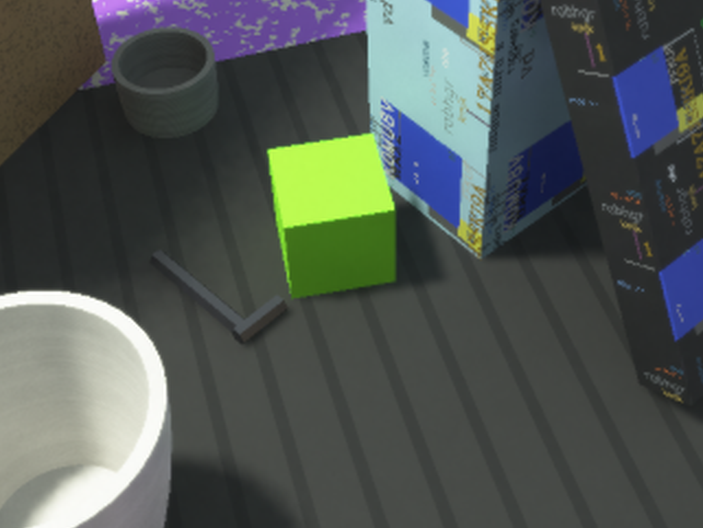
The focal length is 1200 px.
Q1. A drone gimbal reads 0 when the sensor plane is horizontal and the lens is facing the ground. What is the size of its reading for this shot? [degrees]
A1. 40 degrees

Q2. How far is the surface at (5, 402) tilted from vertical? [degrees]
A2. 10 degrees

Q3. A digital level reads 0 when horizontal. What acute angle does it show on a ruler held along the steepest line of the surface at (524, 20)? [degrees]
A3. 90 degrees

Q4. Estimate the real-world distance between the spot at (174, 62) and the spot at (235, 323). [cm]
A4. 11.7 cm

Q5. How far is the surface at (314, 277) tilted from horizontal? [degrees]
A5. 90 degrees

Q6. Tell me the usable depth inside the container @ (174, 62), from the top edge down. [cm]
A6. 1.5 cm

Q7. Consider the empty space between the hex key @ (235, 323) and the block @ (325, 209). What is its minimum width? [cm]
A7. 0.4 cm

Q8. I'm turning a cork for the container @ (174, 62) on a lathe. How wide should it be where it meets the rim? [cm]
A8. 3.0 cm

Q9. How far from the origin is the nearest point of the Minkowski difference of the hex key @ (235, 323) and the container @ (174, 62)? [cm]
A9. 5.3 cm

